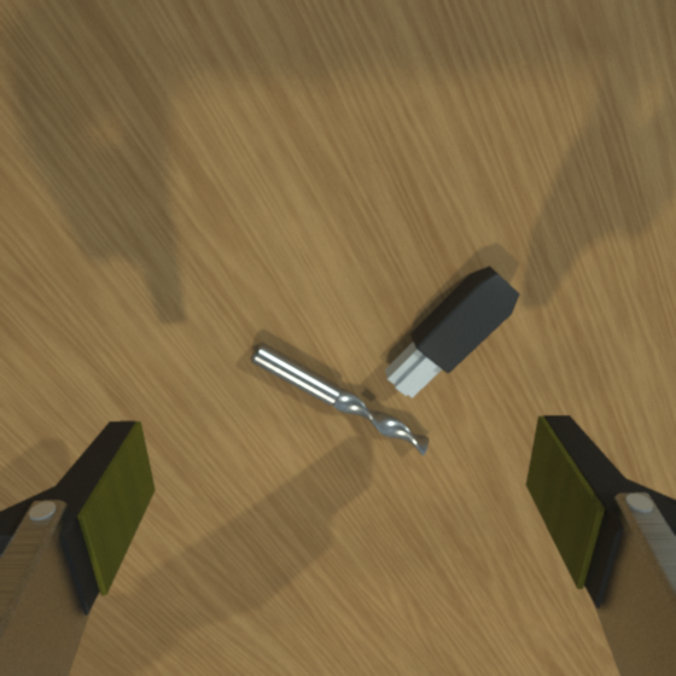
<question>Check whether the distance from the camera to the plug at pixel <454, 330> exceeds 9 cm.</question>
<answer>yep</answer>
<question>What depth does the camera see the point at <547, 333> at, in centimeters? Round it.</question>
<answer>18 cm</answer>
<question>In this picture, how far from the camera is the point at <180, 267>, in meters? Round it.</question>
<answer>0.16 m</answer>
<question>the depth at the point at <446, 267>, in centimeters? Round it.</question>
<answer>16 cm</answer>
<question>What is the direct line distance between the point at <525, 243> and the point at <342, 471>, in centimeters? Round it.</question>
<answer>11 cm</answer>
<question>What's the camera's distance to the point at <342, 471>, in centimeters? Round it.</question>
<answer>20 cm</answer>
